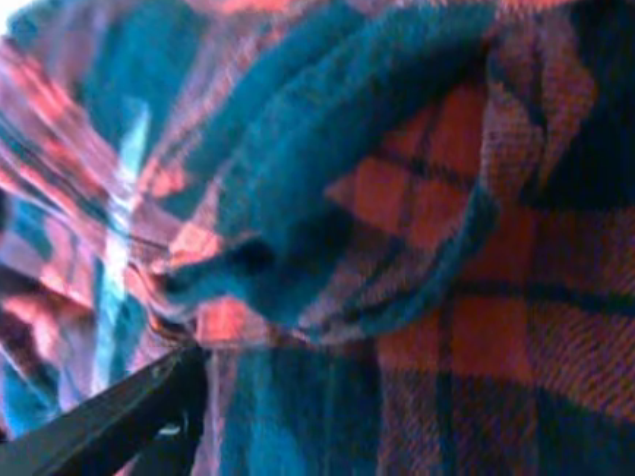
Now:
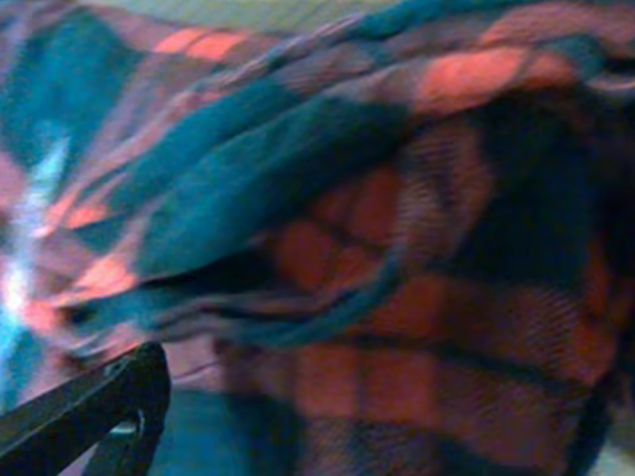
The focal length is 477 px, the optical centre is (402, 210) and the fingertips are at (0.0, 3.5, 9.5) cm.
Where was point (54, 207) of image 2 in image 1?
[142, 177]
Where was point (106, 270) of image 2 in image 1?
[191, 235]
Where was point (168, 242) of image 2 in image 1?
[247, 198]
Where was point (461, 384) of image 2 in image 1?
[559, 328]
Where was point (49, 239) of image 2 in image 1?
[139, 210]
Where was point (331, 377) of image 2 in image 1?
[415, 330]
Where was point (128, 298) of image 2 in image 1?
[215, 261]
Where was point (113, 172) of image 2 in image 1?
[189, 132]
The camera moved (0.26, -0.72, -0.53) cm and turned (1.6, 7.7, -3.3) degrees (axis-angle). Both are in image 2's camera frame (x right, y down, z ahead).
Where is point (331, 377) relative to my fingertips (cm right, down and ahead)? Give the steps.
Same point in image 1: (415, 330)
Lens distortion: small
Corrected for the turn = (415, 330) rotated by (-1.6, -7.7, 3.3) degrees = (343, 344)
Disparity in y = 344 - 377 = -33 px
Pixels from centre = 344 - 210 = 134 px
Depth = (focal length · move down - pixels from centre · move ahead) / disparity = (477 · (-0.72) - 134 · (-0.53)) / (-33) = (-343.44 - (-71.02)) / (-33) = -272.42 / (-33) = 8.3 cm
Right of the camera = (x - centre x) · depth / focal length = (331 - 402) · 8.3 / 477 = -1.2 cm
Down from the camera = (y - centre y) · depth / focal length = (377 - 210) · 8.3 / 477 = 2.9 cm
Offset = (right, down, depth) - fingertips = (-1.2, 2.9, 8.3) - (0.0, 3.5, 9.5) = (-1.2, -0.6, -1.2) cm
Between the fingers? maybe
